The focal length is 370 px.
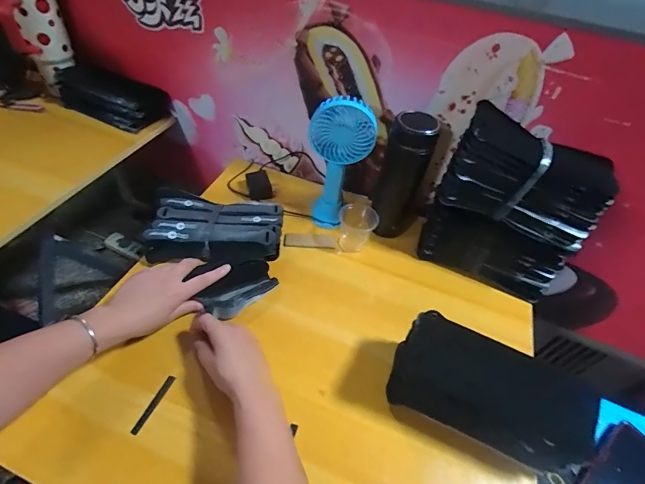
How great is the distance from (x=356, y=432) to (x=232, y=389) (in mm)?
162

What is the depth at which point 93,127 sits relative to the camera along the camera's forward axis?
84.6 centimetres

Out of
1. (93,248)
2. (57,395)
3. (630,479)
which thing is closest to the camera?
(57,395)

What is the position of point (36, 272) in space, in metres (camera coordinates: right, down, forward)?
(-0.960, 0.102, 1.198)

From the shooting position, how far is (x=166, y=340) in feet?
1.658

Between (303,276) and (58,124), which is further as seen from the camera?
(58,124)

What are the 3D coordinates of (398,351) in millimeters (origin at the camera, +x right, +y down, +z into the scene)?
(102, 149, 507)

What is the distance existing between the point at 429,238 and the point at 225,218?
0.347 meters

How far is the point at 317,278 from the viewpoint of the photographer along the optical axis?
611mm

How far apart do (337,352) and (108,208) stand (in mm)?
1186

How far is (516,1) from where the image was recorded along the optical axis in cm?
47.9

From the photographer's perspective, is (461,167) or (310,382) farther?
(461,167)

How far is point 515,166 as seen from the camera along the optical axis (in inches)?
20.65

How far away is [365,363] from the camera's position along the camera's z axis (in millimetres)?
499

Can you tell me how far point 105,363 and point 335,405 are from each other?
30.8cm

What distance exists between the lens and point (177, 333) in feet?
1.687

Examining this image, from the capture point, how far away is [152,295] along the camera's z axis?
485mm

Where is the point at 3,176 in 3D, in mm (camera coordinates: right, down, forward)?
(-718, -148, 801)

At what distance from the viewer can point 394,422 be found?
1.505ft

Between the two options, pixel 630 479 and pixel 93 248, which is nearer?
pixel 630 479

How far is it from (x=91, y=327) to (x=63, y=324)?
0.028 m

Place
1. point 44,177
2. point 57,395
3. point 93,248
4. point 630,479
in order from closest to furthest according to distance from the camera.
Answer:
point 57,395 → point 630,479 → point 44,177 → point 93,248

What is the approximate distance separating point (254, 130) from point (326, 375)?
52.7 cm
